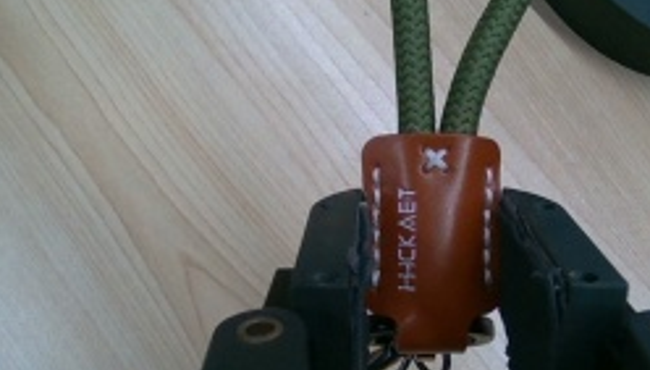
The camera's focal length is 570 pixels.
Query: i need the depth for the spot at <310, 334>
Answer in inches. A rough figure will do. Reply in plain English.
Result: The spot at <310, 334> sits 3 inches from the camera.
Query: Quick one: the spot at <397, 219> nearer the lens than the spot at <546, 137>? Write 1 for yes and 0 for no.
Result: 1
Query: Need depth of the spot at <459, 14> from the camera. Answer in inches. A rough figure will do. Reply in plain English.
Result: The distance from the camera to the spot at <459, 14> is 9 inches.
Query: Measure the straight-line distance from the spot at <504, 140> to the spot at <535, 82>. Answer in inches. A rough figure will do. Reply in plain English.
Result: The distance from the spot at <504, 140> to the spot at <535, 82> is 1 inch.
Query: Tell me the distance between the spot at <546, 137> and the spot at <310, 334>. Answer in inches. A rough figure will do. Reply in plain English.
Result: The spot at <546, 137> and the spot at <310, 334> are 7 inches apart.
